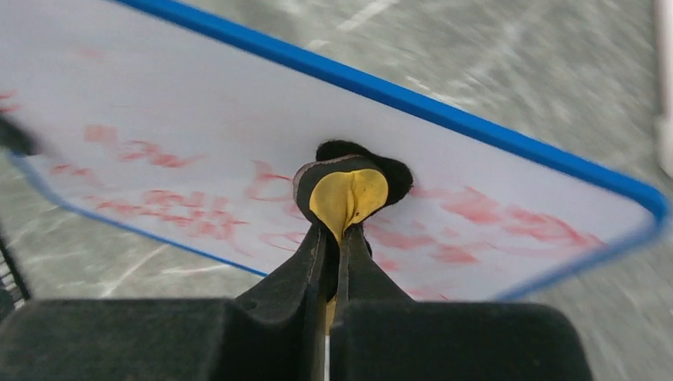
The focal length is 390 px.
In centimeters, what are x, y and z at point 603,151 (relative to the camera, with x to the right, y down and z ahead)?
(21.4, -3.1, 29.8)

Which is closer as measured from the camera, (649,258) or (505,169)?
(505,169)

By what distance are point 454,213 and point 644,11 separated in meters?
0.293

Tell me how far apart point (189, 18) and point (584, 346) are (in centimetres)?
33.9

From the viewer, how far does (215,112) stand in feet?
0.523

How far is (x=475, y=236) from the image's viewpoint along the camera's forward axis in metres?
0.172

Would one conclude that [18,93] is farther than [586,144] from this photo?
No

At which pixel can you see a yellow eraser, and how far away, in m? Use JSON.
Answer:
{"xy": [348, 186], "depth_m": 0.134}

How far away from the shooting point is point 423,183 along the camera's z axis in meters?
0.153

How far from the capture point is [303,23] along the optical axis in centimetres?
32.8

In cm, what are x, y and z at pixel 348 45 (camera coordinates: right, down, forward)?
(1.0, -12.1, 32.3)

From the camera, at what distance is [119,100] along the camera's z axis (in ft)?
0.545

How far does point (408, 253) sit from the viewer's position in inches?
7.86

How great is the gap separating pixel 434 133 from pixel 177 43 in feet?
0.309

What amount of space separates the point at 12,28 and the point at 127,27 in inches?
2.00

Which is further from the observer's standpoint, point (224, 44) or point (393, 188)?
point (393, 188)

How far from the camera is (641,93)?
0.298 metres

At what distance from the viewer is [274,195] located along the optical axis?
0.199 m
